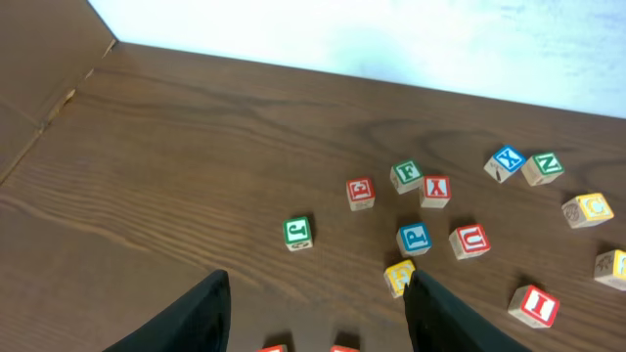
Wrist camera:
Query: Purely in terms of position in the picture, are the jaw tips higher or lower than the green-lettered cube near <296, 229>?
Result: Lower.
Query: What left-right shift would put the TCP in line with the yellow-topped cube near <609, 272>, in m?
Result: 0.311 m to the right.
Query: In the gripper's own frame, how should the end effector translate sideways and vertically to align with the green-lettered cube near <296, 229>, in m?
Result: 0.022 m to the left, 0.153 m down.
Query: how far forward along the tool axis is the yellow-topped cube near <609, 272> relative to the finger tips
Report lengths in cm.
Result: 18.4 cm.
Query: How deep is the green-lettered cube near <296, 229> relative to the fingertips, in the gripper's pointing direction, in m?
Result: 0.244 m.
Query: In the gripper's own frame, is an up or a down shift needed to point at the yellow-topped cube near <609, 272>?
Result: Down.
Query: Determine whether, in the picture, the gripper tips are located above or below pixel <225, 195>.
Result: Below.
